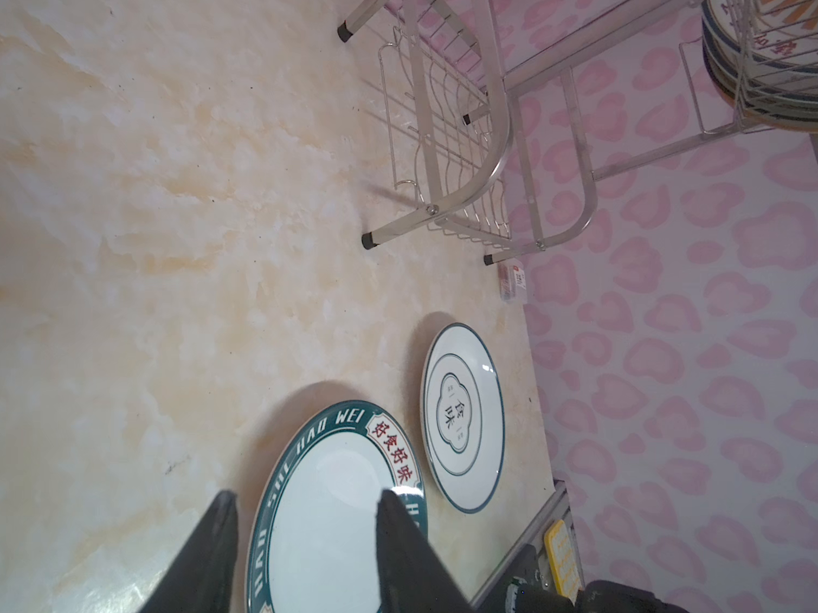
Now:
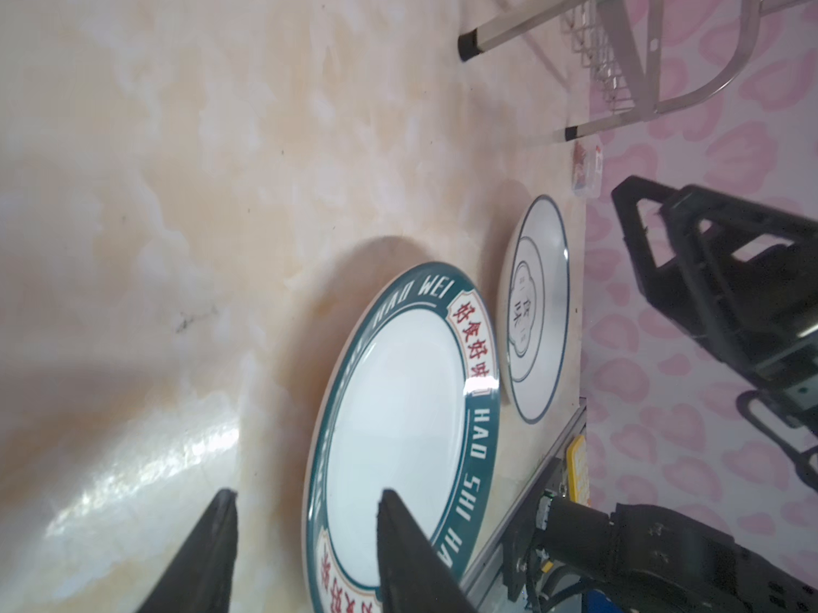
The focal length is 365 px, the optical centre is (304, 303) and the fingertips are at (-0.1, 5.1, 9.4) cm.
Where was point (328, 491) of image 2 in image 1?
[270, 576]
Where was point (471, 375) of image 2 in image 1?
[398, 477]
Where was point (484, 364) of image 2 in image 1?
[407, 467]
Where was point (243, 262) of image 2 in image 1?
[206, 424]
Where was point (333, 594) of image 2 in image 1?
out of view
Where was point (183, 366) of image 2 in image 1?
[169, 494]
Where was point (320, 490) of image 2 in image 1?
[261, 575]
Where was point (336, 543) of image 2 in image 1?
out of view
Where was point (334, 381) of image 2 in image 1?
[265, 494]
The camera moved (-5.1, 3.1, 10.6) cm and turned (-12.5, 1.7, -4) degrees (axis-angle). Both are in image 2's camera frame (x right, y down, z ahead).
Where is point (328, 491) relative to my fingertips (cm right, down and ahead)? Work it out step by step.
Match in image 1: (270, 576)
Lens distortion: small
With the camera's turn undone = (270, 576) rotated by (12.5, -1.7, 4) degrees = (250, 466)
Parallax in x = 250 - 328 = -78 px
Pixels from centre = 250 - 304 = -54 px
Depth = (focal length * move right - pixels from centre * move ahead) / parallax = (365 * (-5.1) - (-54) * 10.6) / (-78) = (-1861.5 - (-572.4)) / (-78) = -1289.1 / (-78) = 16.5 cm
Right of the camera: about 1.1 cm
Down from the camera: about 8.0 cm
From the fingertips = (right, down, depth) - fingertips = (1.1, 8.0, 16.5) - (-0.1, 5.1, 9.4) = (1.2, 2.9, 7.1) cm
Between the fingers? no
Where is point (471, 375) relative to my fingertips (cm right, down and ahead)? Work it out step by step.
Match in image 1: (398, 477)
Lens distortion: small
With the camera's turn undone = (398, 477) rotated by (12.5, -1.7, 4) degrees = (371, 392)
Parallax in x = 371 - 471 = -100 px
Pixels from centre = 371 - 304 = 67 px
Depth = (focal length * move right - pixels from centre * move ahead) / parallax = (365 * (-5.1) - 67 * 10.6) / (-100) = (-1861.5 - 710.2) / (-100) = -2571.7 / (-100) = 25.7 cm
Right of the camera: about 11.8 cm
Down from the camera: about 4.8 cm
From the fingertips = (right, down, depth) - fingertips = (11.8, 4.8, 25.7) - (-0.1, 5.1, 9.4) = (11.9, -0.3, 16.3) cm
Between the fingers? no
